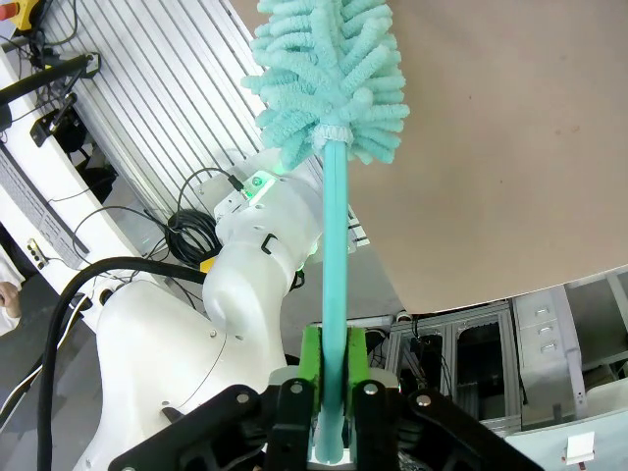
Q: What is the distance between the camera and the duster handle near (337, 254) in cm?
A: That's 12.9 cm.
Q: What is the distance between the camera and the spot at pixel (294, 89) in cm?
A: That's 12.8 cm.
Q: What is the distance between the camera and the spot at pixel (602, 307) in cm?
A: That's 89.3 cm.
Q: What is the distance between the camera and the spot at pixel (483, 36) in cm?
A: That's 25.9 cm.
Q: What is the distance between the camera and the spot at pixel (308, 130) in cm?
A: That's 13.5 cm.
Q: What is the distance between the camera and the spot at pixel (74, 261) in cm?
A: That's 74.5 cm.
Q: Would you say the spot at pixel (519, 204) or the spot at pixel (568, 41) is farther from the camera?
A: The spot at pixel (519, 204) is the farther one.
